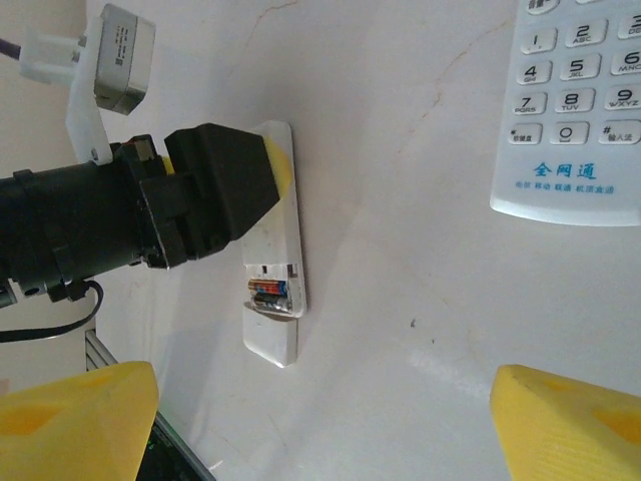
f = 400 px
left or right from the jaws to the white plastic remote control located at (x=568, y=157) - Right.
end effector advance needed to reach the white plastic remote control located at (x=568, y=157) - 6 cm.
